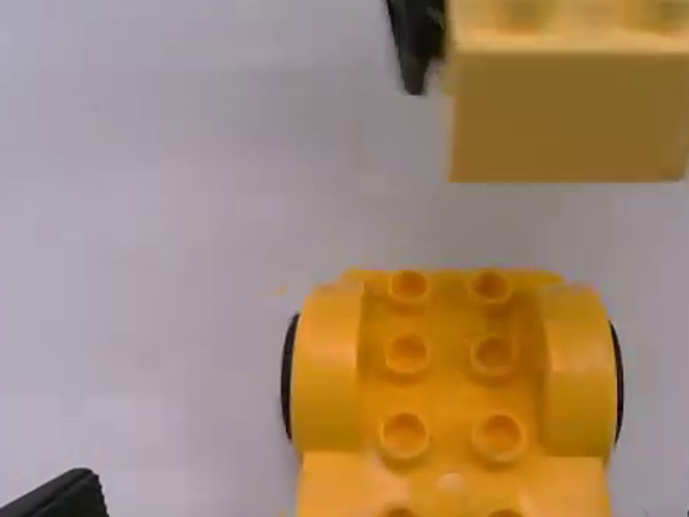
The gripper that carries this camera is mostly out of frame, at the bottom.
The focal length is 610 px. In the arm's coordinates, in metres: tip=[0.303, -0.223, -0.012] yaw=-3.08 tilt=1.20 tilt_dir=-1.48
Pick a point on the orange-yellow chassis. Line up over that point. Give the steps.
Orange-yellow chassis: pixel (452, 434)
Where the gripper would land: (404, 507)
Offset right in the image ~ 0.009 m
Offset up in the image ~ 0.013 m
Image right, in the arm's axes = (cos(yaw), sin(yaw)) = (cos(-3.08), sin(-3.08)) = (-0.998, -0.062)
Image up, in the arm's axes = (-sin(yaw), cos(yaw)) = (0.062, -0.998)
Move = offset right * image right + offset up * image up = 0.009 * (-0.998, -0.062) + 0.013 * (0.062, -0.998) = (-0.008, -0.014) m
New position = tip + move = (0.303, -0.223) + (-0.008, -0.014) = (0.295, -0.237) m
Length of the move = sqrt((-0.008)**2 + (-0.014)**2) = 0.016 m
Lined up already (within 0.02 m)? 0.016 < 0.02, so yes
